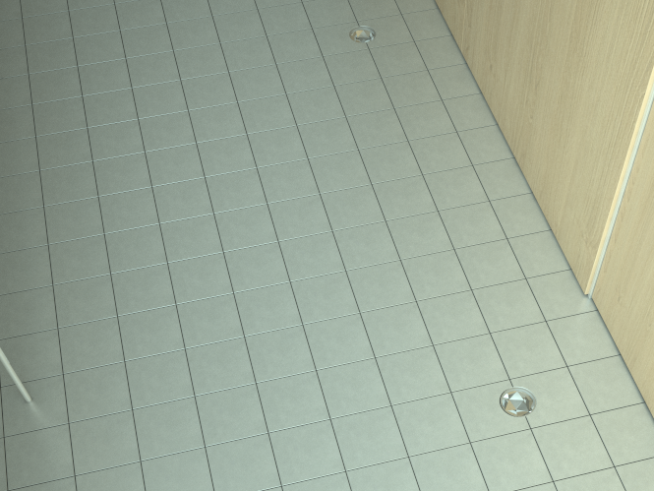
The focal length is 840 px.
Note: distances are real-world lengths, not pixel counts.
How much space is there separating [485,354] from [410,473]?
0.85 meters

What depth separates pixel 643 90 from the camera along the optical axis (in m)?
3.90

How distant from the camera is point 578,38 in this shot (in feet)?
14.7

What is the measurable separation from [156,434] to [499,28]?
3.16 metres

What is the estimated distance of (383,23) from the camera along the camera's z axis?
6.62 m

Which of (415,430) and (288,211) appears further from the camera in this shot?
(288,211)

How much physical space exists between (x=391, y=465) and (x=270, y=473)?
23.5 inches

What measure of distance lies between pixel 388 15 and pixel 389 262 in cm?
235

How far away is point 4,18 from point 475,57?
332 cm

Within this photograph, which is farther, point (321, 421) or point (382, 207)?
point (382, 207)

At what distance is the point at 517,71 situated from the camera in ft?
17.5

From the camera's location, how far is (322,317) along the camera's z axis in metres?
4.71

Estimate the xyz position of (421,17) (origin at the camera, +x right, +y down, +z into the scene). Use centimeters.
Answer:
(68, -152, 665)

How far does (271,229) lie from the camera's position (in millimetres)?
5217

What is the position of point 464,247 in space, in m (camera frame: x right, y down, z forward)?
(0.80, 0.01, 5.04)

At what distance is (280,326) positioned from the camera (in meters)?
4.68

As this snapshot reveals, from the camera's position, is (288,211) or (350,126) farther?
(350,126)

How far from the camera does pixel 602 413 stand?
416cm

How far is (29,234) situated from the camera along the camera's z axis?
5.28 metres

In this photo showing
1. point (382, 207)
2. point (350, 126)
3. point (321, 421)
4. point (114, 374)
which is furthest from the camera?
point (350, 126)

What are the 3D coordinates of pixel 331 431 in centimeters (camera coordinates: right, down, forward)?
(2, 90, 417)

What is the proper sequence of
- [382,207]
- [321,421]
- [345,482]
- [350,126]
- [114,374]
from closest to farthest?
[345,482]
[321,421]
[114,374]
[382,207]
[350,126]

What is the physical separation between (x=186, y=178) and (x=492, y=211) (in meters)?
1.87
